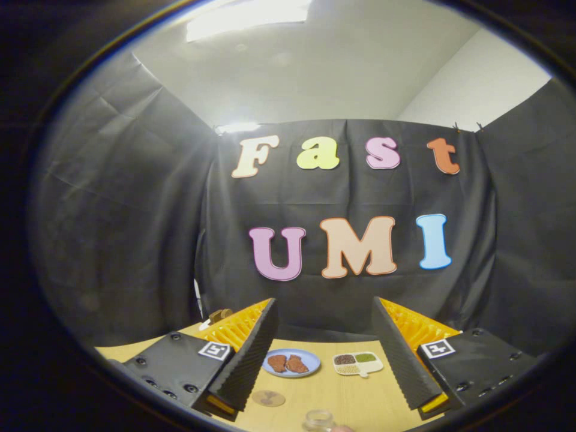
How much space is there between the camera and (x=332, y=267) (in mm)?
858

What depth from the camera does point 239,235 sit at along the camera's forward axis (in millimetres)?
1057

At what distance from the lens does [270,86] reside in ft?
5.546

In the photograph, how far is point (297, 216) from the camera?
0.973m

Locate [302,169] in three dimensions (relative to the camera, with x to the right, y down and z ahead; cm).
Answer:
(7.2, -28.7, 103.1)

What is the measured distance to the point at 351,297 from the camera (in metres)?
0.799

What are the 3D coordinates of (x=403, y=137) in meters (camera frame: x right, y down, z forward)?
(0.621, -0.525, 0.885)

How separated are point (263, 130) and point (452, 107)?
1.634 m

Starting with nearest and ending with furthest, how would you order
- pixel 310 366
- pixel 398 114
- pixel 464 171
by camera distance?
pixel 310 366 → pixel 464 171 → pixel 398 114

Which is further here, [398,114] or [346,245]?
[398,114]

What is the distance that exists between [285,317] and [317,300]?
0.214m

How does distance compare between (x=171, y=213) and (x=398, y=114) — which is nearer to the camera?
(x=171, y=213)

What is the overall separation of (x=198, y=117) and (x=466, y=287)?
6.535 feet

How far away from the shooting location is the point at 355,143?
38.01 inches

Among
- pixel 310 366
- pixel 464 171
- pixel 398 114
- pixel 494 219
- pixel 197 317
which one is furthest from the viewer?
pixel 398 114

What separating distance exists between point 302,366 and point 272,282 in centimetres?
53.1

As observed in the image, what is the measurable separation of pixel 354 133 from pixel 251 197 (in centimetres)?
71.5

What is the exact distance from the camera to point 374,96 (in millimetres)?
1744

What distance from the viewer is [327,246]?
88.6 centimetres

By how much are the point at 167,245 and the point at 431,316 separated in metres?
1.350

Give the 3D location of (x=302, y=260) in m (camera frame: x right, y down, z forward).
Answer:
(0.066, 0.242, 0.919)

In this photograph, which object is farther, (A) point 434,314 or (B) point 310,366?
(A) point 434,314

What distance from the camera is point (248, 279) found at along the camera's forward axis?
0.984 meters
